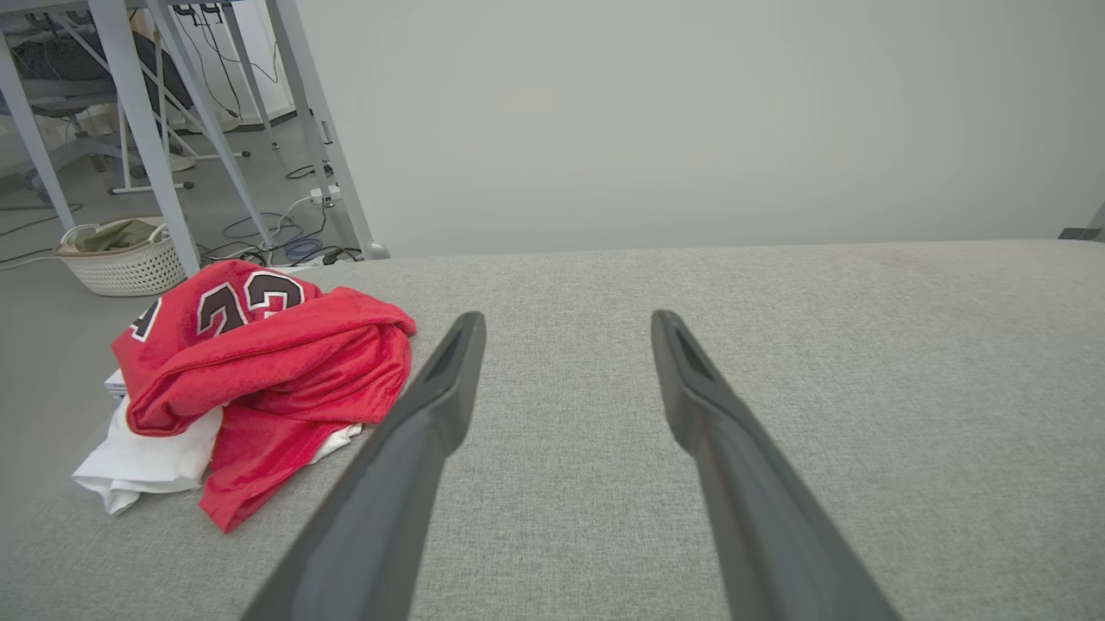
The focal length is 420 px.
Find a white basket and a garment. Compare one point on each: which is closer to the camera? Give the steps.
White basket: pixel (135, 270), depth ≈ 105.0 cm
Garment: pixel (270, 348), depth ≈ 25.4 cm
Comparison: 25.4 < 105.0
Closer: garment
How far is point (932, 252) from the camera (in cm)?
43.7
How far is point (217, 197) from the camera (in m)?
1.69
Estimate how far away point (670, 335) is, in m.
0.09
